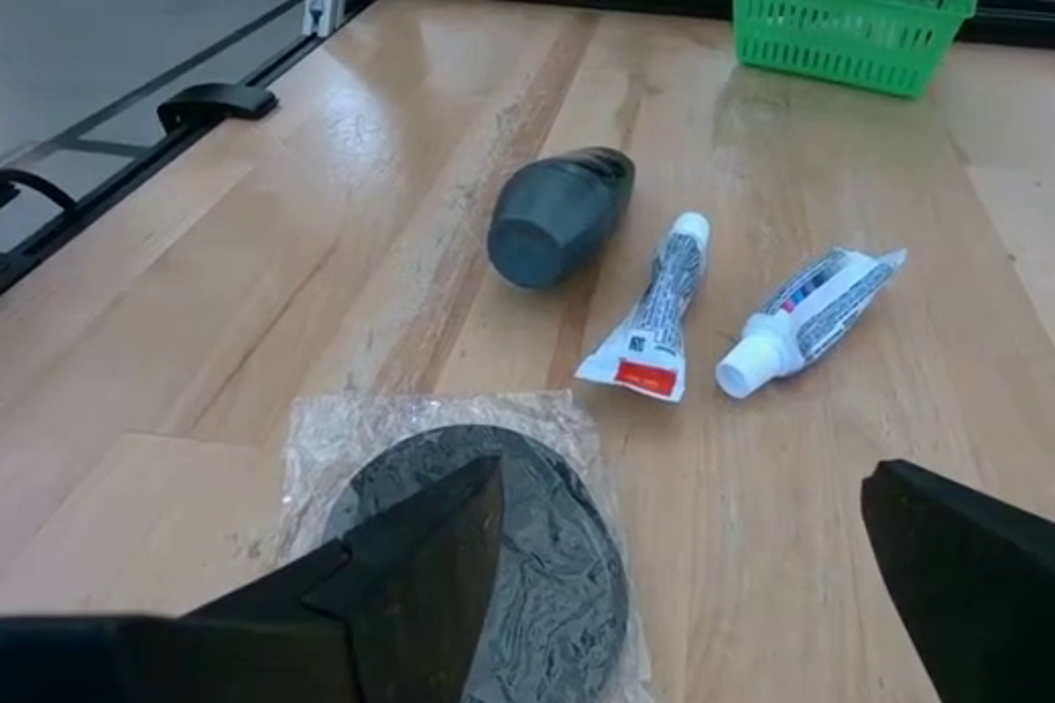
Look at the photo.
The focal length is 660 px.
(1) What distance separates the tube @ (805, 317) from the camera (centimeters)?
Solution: About 23.5 cm
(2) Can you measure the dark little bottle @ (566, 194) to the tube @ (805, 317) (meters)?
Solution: About 0.101 m
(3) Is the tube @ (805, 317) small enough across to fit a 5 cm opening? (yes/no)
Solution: Yes
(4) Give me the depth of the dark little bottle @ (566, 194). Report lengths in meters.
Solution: About 0.251 m
